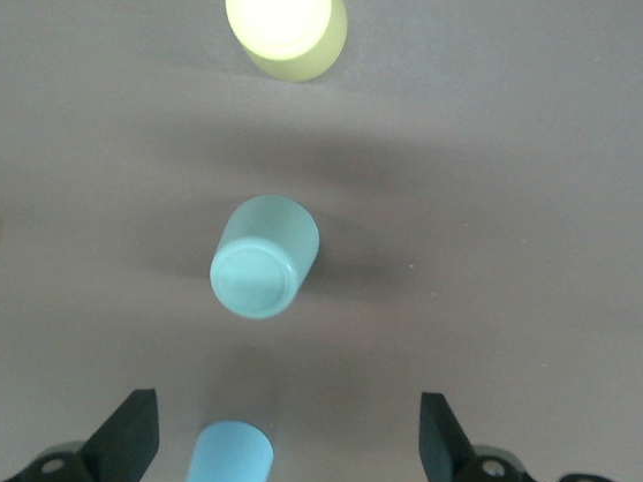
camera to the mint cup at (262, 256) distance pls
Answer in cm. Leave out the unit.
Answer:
27.3
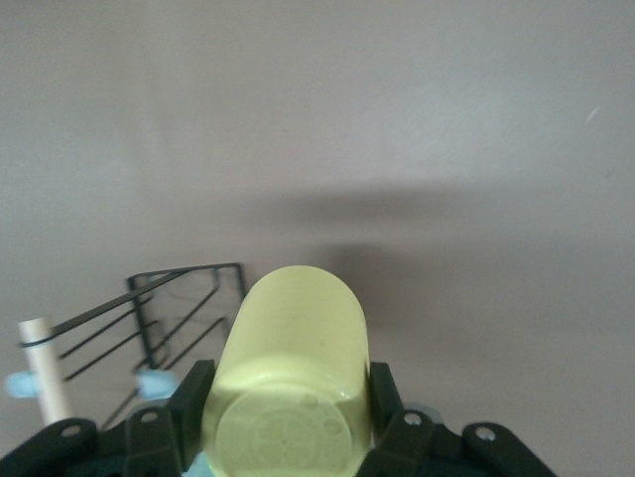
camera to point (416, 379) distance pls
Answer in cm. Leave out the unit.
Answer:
37.1
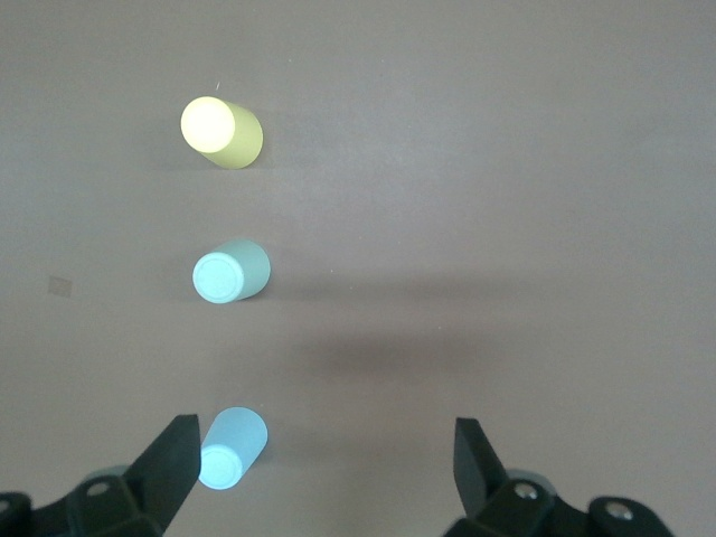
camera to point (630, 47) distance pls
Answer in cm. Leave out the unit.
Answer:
50.1
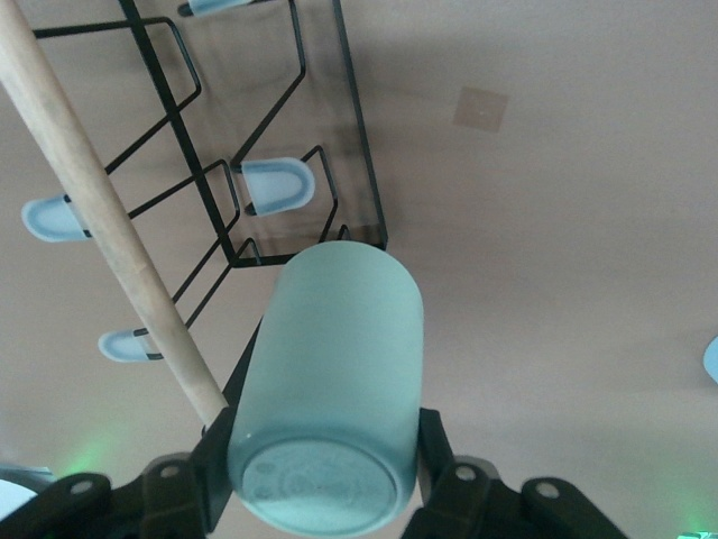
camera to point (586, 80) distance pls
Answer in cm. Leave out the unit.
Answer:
25.7
